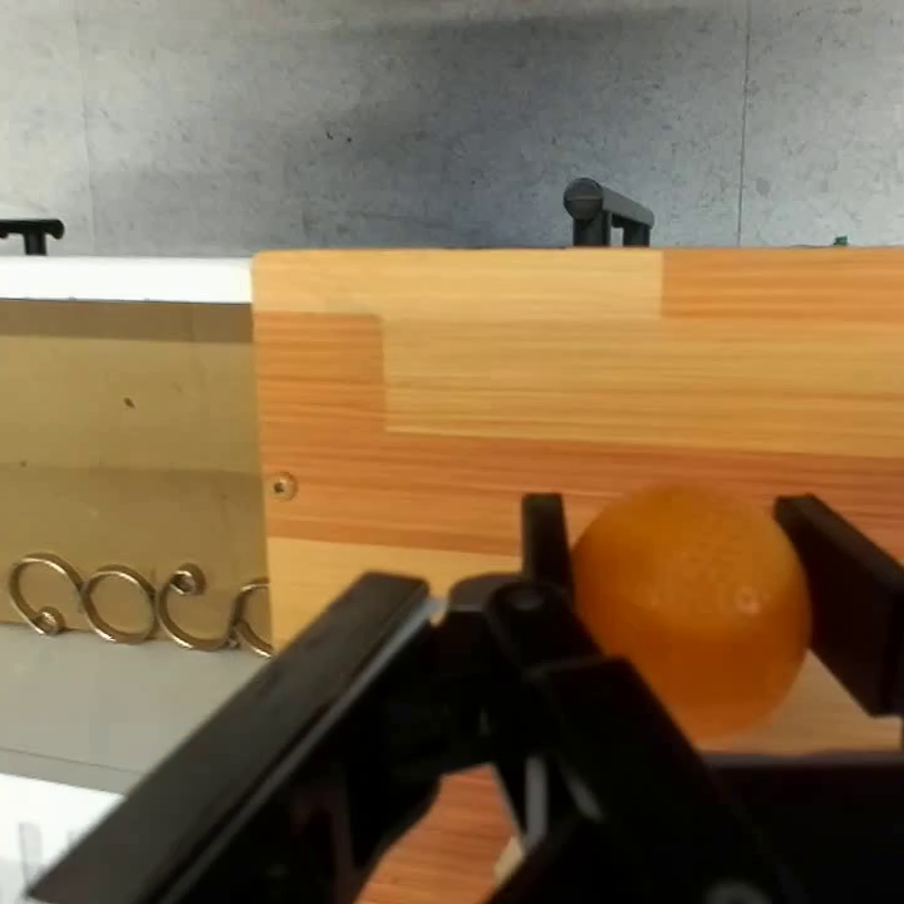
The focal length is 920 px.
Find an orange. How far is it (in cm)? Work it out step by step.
Position in the image: (689, 573)
Endpoints: (608, 506), (790, 685)
Size in pixels = √((790 − 608)² + (685 − 506)²) = 255 px
Physical size ≈ 4.3 cm
Depth = focal length × physical size / size in pixels = 920 × 4.3 / 255 = 15.5 cm
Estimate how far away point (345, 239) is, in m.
0.801
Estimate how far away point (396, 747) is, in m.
0.115
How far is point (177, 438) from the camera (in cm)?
35.7
